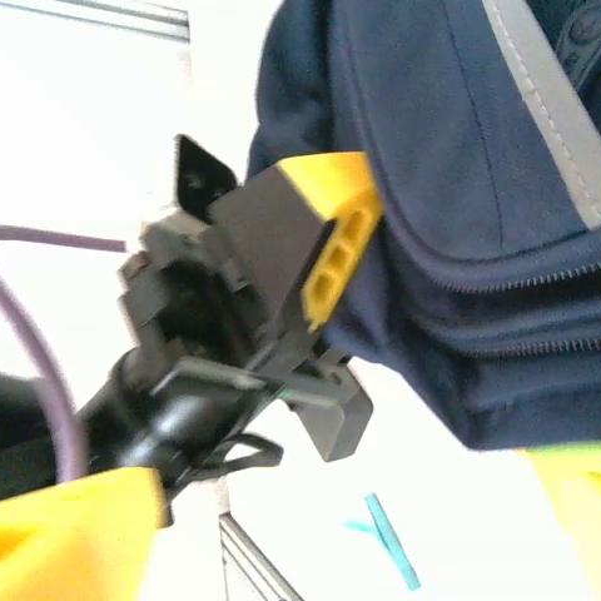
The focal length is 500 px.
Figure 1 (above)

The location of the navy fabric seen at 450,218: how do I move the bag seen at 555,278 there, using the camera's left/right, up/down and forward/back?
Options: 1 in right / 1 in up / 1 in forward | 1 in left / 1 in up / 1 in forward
1 in left / 1 in up / 1 in forward

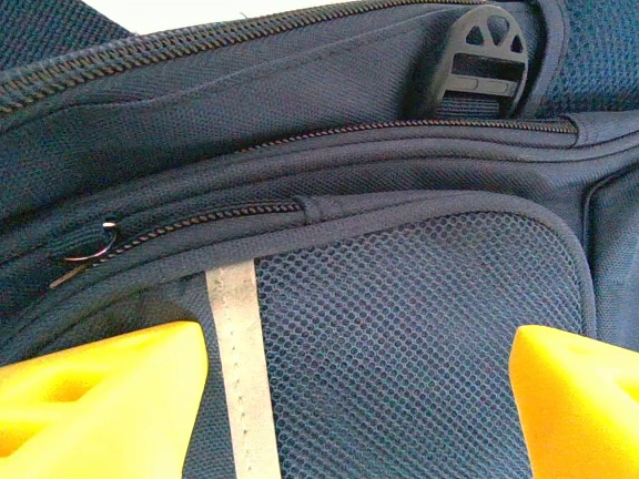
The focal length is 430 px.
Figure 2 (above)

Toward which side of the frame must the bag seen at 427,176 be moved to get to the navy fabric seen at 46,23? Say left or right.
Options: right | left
left

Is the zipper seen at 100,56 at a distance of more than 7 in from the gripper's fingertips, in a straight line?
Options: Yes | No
No

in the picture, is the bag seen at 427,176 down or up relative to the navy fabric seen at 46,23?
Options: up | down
down

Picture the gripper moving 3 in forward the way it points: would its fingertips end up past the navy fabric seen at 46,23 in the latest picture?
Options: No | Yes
Yes

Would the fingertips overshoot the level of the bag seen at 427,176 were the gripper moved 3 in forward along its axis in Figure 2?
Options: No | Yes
Yes

